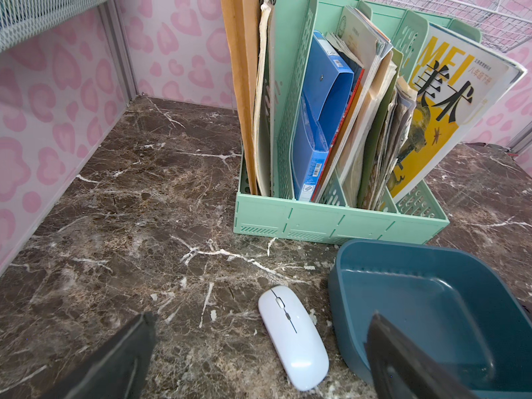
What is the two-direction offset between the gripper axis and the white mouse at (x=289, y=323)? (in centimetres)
3.8 centimetres to the right and 16.6 centimetres down.
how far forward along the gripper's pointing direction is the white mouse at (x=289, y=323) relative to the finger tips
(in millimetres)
Around 120 millimetres.
